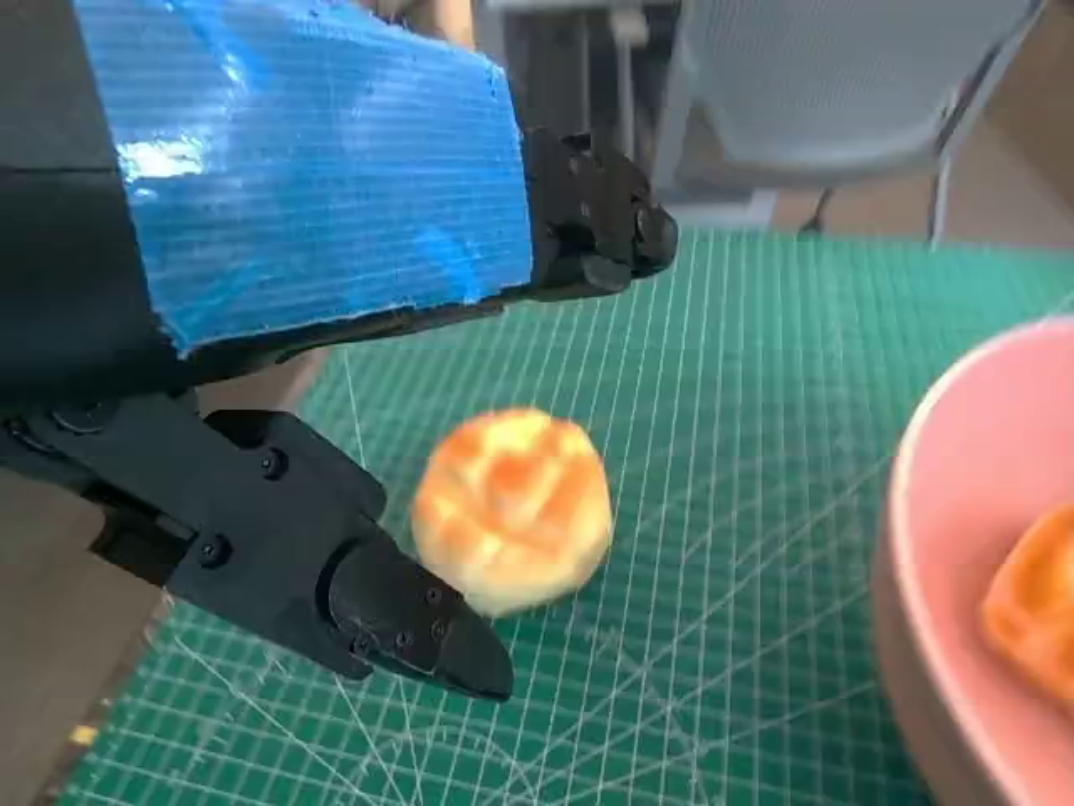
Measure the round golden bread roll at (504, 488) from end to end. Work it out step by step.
Physical span ≈ 7.7 cm
Edge pixels: (486, 413), (534, 605)
Apparent span = √((534 − 486)² + (605 − 413)²) = 198 px
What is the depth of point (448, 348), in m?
0.355
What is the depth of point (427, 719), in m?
0.227
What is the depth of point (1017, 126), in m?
1.837
